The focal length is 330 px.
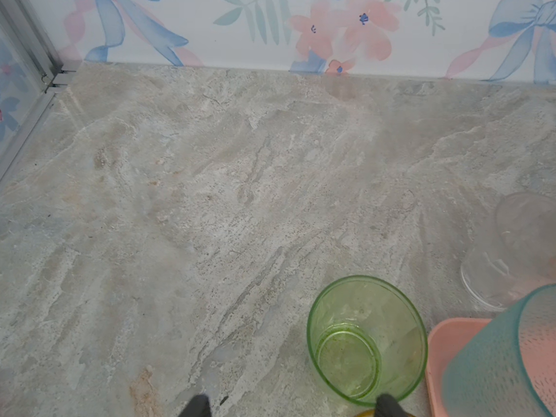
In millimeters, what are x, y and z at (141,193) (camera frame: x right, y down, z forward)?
(-143, -13, 356)

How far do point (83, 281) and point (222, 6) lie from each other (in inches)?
14.01

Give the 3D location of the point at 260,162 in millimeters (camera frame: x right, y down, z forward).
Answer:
(-19, -48, 379)

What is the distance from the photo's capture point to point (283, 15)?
1.466 ft

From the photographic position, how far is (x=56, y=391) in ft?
0.83

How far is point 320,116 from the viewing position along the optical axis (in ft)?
1.38

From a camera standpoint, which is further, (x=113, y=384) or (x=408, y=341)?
(x=113, y=384)

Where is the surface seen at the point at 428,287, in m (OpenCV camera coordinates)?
(0.140, 0.069, 0.293)

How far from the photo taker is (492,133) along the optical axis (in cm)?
40.3

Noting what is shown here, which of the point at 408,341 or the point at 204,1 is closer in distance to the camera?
the point at 408,341

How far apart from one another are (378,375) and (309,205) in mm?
165

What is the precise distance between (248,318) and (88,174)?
0.776 ft

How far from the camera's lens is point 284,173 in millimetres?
370

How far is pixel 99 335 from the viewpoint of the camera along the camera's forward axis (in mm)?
275

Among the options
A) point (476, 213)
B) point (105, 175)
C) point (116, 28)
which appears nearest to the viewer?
point (476, 213)

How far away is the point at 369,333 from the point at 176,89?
14.64 inches

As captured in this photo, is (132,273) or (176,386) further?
(132,273)

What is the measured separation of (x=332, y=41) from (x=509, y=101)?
0.838 ft

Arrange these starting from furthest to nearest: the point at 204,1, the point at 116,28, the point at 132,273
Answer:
the point at 116,28 > the point at 204,1 > the point at 132,273

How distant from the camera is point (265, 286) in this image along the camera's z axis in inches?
11.66

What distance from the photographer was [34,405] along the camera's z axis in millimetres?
248

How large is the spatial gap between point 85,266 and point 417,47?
48.5 centimetres

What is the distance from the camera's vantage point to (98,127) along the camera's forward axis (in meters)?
0.41
